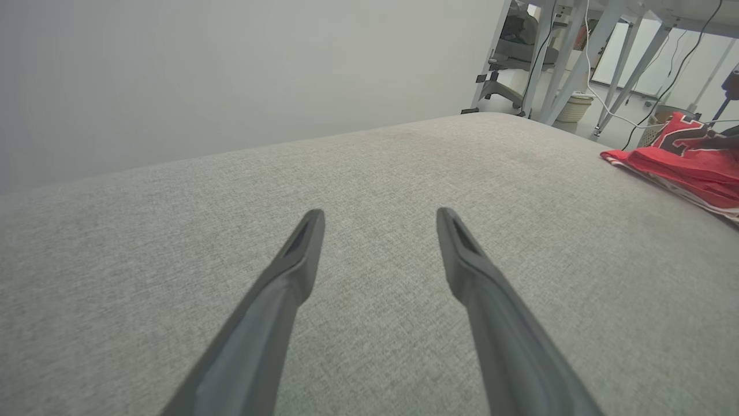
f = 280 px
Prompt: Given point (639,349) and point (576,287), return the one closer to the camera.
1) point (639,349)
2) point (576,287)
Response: 1

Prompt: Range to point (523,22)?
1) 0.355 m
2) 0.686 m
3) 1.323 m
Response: 3

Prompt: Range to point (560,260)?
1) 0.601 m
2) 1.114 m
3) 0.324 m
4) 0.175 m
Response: 4

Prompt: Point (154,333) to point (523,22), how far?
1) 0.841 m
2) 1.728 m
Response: 2

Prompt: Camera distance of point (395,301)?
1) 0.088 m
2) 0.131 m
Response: 2

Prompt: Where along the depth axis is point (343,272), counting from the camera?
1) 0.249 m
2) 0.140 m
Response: 2

